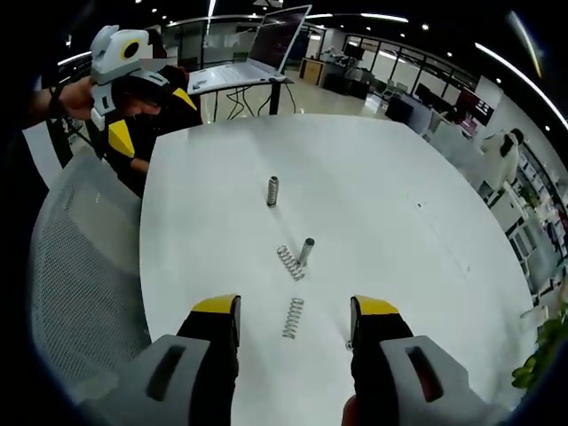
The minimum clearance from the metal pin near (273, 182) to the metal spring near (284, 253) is 7.4 centimetres.
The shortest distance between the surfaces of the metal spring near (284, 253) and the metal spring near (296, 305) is 2.7 centimetres.
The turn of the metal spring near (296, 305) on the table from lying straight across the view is 74°.
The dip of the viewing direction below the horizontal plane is 50°.
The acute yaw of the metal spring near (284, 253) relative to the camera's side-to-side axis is 58°.
